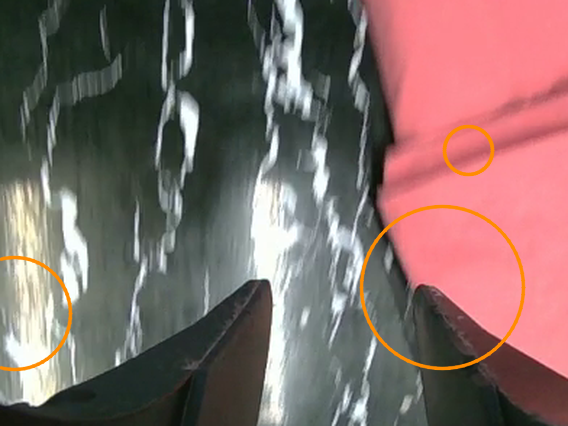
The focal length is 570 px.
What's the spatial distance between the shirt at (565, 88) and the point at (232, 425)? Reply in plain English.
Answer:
Around 304 mm, point to point.
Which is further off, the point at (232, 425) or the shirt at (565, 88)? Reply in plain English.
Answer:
The shirt at (565, 88) is further.
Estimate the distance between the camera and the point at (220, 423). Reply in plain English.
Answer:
I'd say 96 mm.
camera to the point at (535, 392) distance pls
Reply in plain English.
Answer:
75 mm.
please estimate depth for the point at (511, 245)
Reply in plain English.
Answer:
Roughly 328 mm.
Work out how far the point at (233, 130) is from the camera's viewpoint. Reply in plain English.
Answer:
297 mm or so.
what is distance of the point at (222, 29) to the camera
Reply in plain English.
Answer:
Around 288 mm.
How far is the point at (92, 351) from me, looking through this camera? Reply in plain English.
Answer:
About 298 mm.
